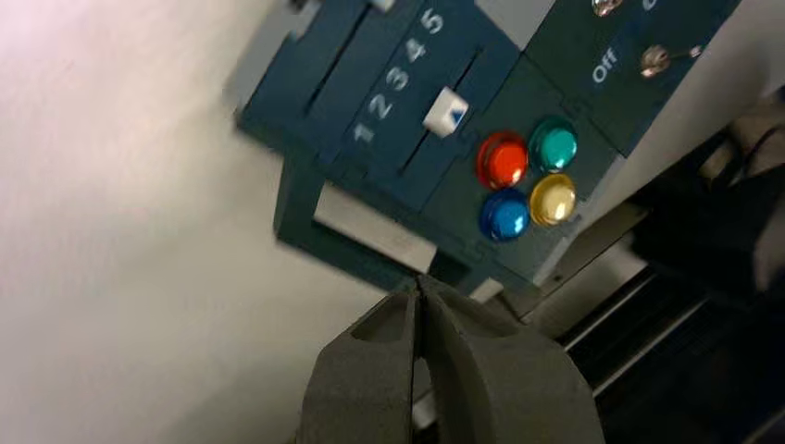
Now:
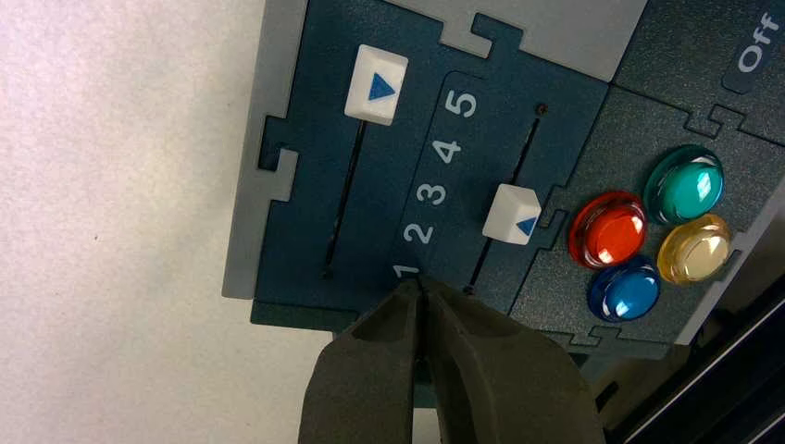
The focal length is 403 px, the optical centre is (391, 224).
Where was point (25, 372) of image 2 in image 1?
out of view
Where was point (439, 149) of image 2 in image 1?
[411, 46]
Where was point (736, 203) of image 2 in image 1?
[580, 174]
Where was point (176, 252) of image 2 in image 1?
[142, 109]
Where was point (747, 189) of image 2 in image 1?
[587, 166]
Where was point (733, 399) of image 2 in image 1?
hidden
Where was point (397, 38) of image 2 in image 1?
out of view
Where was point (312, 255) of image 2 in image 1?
[302, 90]
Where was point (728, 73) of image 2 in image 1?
[587, 78]
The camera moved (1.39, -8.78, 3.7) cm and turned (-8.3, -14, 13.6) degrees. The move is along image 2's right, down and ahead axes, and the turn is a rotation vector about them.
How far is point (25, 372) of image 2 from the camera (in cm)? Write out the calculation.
Same point in image 1: out of view, so can't triangulate
Depth ≈ 22.3 cm
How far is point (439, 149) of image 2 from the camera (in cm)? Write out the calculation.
Same point in image 1: (411, 46)
Lens distortion: small
With the camera's turn undone = (411, 46) rotated by (8.3, 14, -13.6) degrees = (462, -48)
Parallax in y = -48 - 149 = -197 px
Pixels from centre = -48 - 224 = -272 px
Depth = (focal length × move down - pixels from centre × move ahead) / parallax = (403 × (-8.78) - (-272) × 3.7) / (-197) = (-3538.34 - (-1006.4)) / (-197) = -2531.94 / (-197) = 12.9 cm
